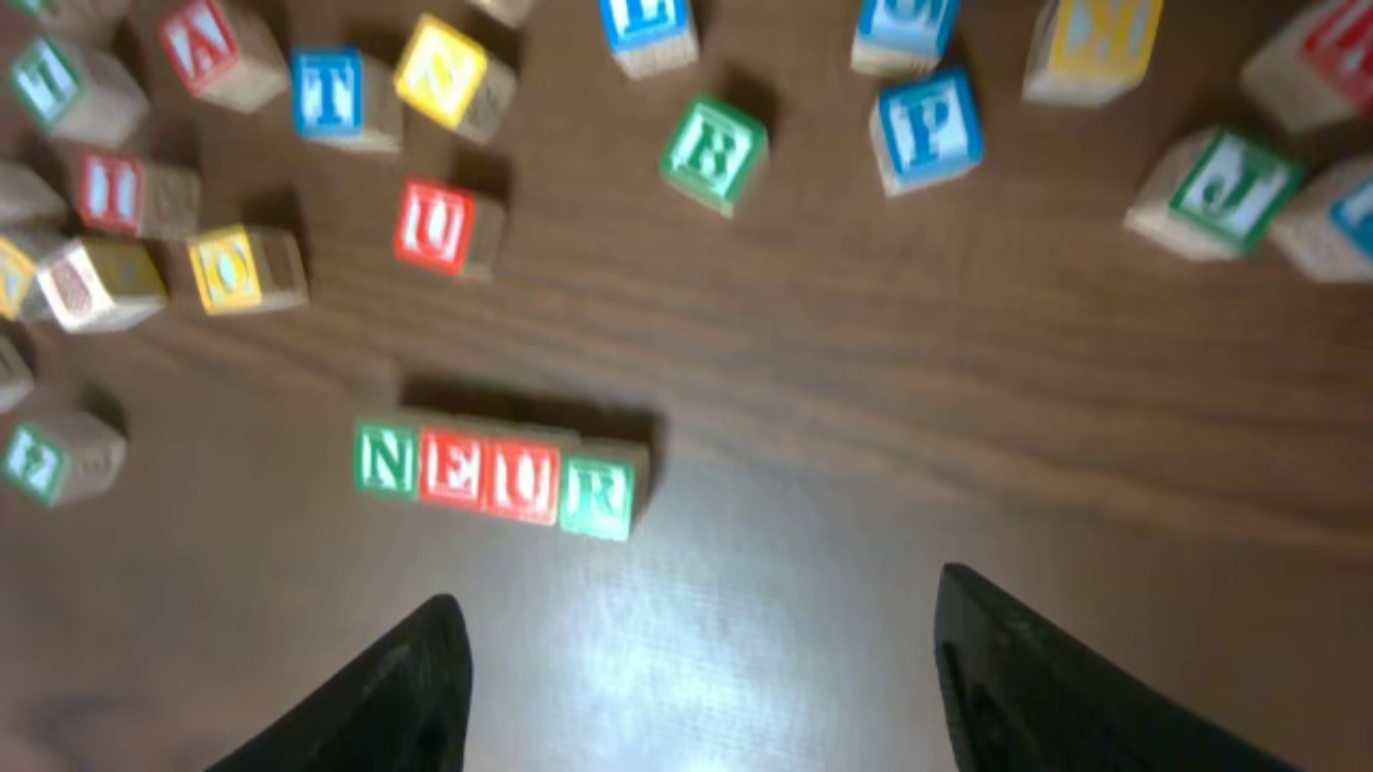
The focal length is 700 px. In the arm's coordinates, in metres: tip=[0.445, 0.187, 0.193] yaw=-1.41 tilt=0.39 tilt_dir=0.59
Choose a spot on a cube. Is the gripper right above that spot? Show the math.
Cube: at (74, 84)
Where the gripper would land: (764, 430)
Error right in the image ≈ -0.291 m
Error up in the image ≈ 0.144 m
Image right, in the arm's axes = (cos(yaw), sin(yaw)) = (cos(-1.41), sin(-1.41)) = (0.160, -0.987)
Image up, in the arm's axes = (-sin(yaw), cos(yaw)) = (0.987, 0.160)
Move = error right × image right + error up × image up = -0.291 × (0.160, -0.987) + 0.144 × (0.987, 0.160) = (0.096, 0.310) m
Target = tip + move = (0.445, 0.187) + (0.096, 0.310) = (0.541, 0.497) m
Length of the move = √(0.096² + 0.310²) = 0.325 m
Lined up (within 0.02 m)? 0.325 ≥ 0.02, so no
